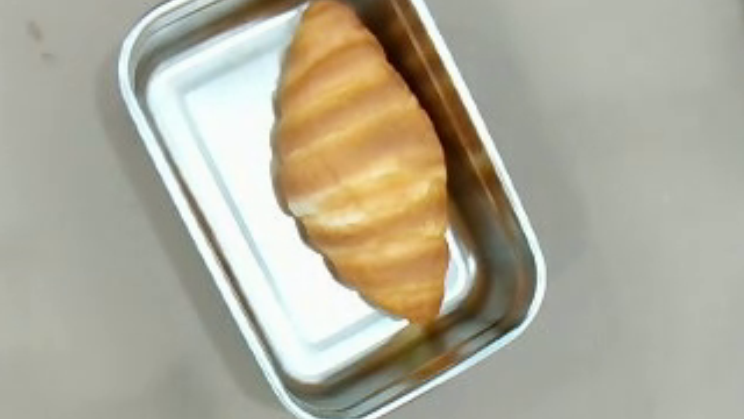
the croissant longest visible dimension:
12.5 cm
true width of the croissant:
7.1 cm
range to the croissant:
33.9 cm
